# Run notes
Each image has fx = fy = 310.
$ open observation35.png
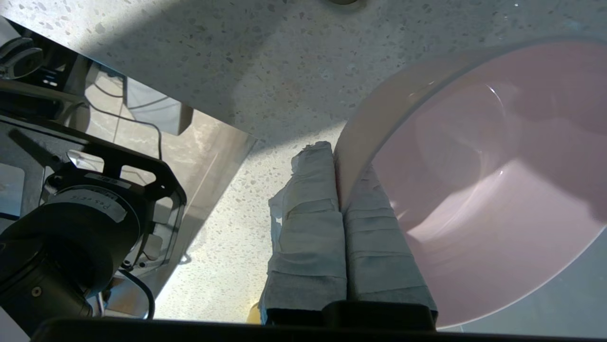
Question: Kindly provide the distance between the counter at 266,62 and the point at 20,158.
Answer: 26.8 cm

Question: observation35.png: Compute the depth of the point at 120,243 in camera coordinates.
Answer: 26.6 cm

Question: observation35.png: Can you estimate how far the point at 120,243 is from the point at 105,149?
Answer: 9.5 cm

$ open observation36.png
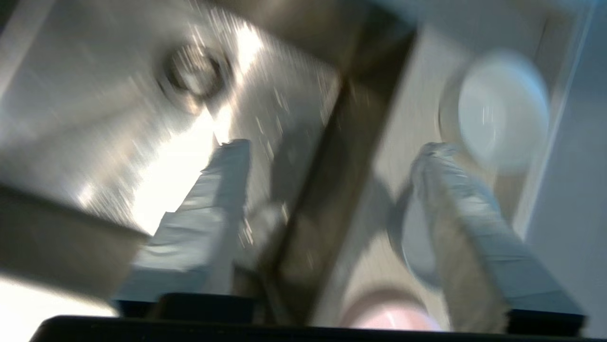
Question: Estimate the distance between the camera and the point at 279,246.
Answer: 50.0 cm

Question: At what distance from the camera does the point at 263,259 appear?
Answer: 49.4 cm

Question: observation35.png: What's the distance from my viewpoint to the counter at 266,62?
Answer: 19.2 cm

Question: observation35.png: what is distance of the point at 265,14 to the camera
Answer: 17.5 cm

